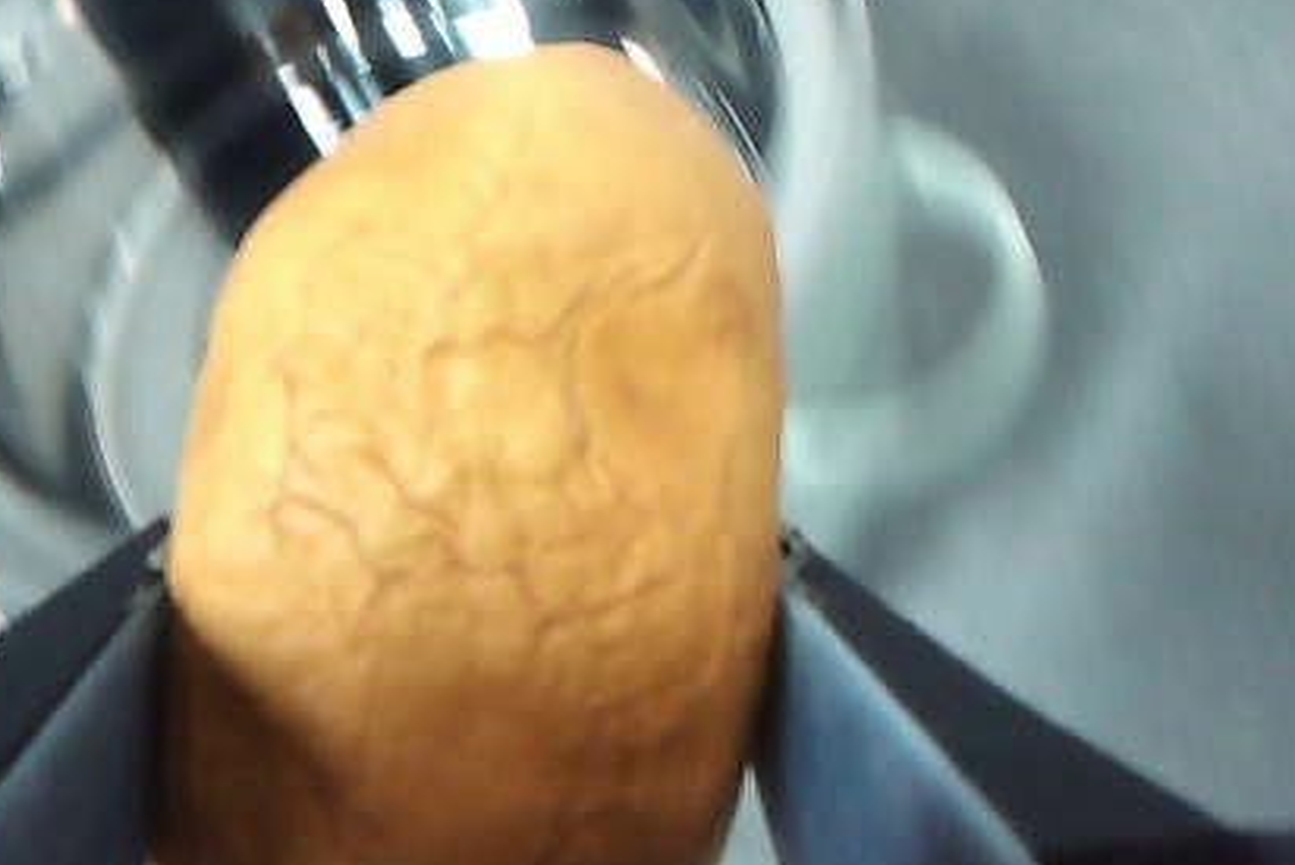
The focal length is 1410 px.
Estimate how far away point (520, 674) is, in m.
0.095
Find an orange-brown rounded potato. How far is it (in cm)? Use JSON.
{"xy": [476, 536], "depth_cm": 9.6}
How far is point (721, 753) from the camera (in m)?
0.102
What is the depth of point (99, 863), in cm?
10.2
